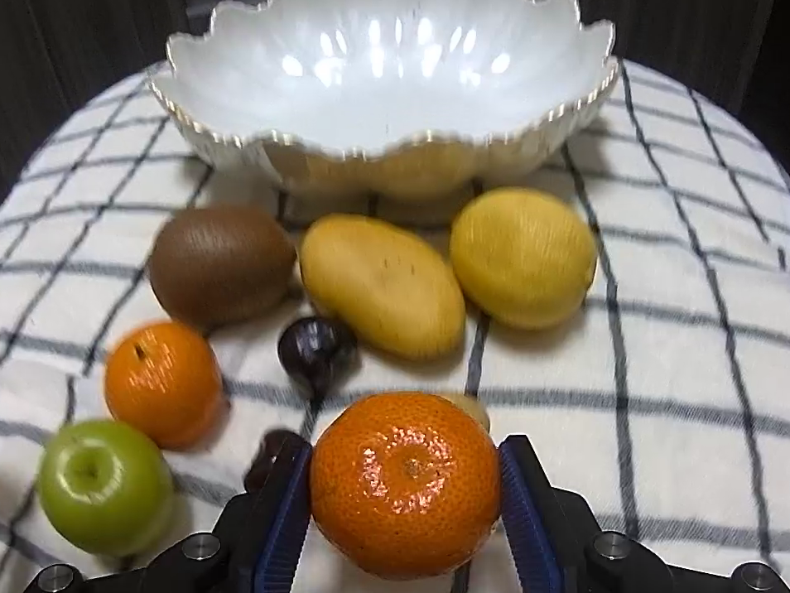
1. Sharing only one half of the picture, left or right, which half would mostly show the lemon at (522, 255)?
Right.
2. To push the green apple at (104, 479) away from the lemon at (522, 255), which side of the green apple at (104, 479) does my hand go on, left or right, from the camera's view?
Right.
